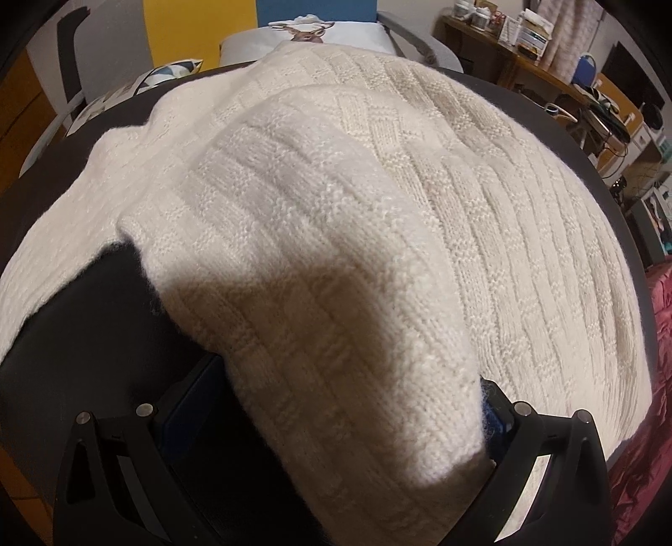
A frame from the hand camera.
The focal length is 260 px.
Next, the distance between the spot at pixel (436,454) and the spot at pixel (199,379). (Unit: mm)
85

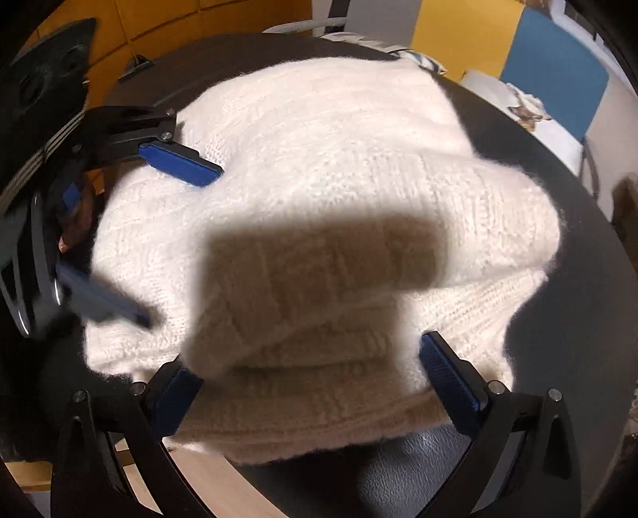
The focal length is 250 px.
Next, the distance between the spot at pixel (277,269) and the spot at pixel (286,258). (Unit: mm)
6

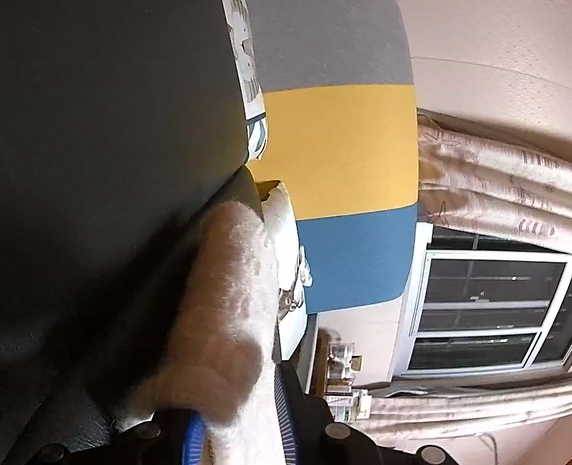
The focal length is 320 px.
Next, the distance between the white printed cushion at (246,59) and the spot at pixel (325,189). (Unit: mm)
441

